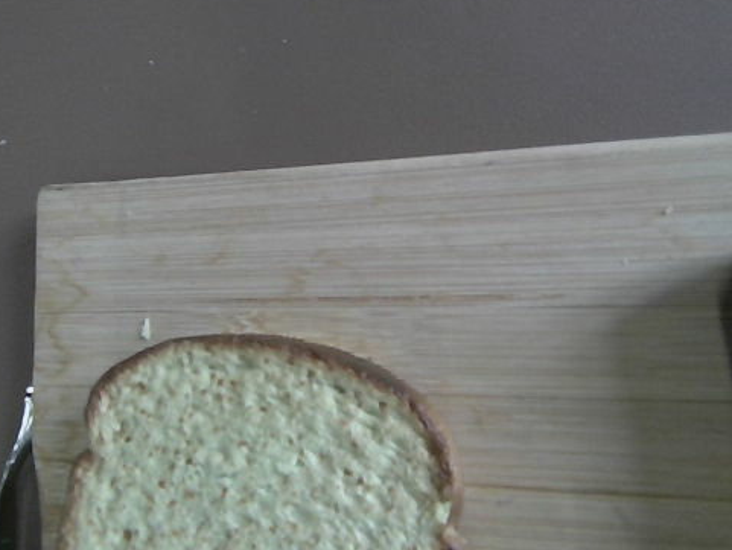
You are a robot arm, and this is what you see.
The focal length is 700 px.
The photo places pixel (394, 136) at a depth of 21.3cm.
Pixel (723, 332) is at a depth of 17.1cm.
Between pixel (413, 268) and pixel (26, 537), the one lying at greater depth is pixel (26, 537).
As the crow flies, pixel (627, 332) to pixel (292, 390) is 8.5cm.
In this image, the depth of pixel (309, 239) is roughly 19.9cm.
The distance between the lens and pixel (292, 390) is 18.3cm.
Pixel (627, 332) lies at roughly 17.7cm from the camera.
